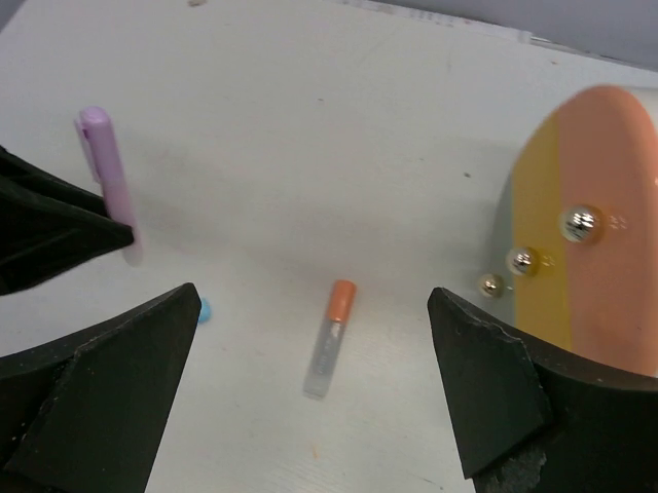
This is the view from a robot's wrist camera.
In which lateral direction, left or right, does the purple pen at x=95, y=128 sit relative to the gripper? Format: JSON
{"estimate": "left"}

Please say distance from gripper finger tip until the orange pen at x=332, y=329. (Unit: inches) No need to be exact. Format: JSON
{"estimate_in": 11}

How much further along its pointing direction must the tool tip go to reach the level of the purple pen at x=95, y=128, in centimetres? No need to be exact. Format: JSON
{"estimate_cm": 12}

